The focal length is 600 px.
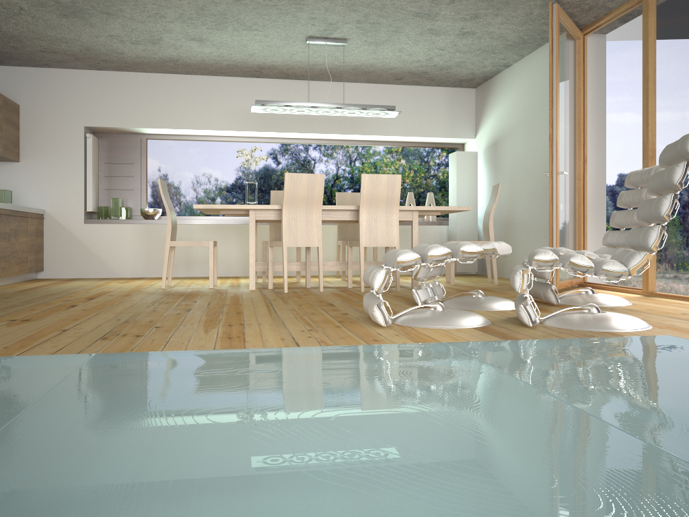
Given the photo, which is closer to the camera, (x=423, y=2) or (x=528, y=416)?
(x=528, y=416)

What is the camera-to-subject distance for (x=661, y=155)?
3215 millimetres

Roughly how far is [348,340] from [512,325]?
0.98 meters

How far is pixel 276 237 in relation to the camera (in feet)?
22.1

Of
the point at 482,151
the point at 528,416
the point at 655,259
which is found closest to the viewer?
the point at 528,416

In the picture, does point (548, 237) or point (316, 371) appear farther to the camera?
point (548, 237)

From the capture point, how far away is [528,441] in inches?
51.8

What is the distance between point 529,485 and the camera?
1.08m

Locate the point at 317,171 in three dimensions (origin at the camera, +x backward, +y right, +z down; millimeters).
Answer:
(-7939, -354, -922)

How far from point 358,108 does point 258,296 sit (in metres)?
2.29

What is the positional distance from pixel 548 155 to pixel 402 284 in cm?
197

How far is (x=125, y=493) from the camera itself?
1047 millimetres

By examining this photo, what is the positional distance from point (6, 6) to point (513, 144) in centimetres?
519

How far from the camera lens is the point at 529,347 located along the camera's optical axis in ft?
8.11

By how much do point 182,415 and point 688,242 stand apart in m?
4.11

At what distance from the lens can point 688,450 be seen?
4.15ft

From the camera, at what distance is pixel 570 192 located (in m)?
5.38

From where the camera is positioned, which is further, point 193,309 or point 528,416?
point 193,309

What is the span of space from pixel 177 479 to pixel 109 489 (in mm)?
118

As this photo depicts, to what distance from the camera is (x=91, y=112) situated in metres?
7.03

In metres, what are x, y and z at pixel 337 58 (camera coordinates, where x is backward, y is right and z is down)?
(-6.59, -0.08, -2.01)

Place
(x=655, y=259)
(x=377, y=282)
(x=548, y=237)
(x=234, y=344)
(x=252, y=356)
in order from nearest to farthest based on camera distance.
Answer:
(x=252, y=356)
(x=234, y=344)
(x=377, y=282)
(x=655, y=259)
(x=548, y=237)

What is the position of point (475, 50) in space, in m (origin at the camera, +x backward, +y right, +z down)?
(-6.29, 1.38, -2.01)
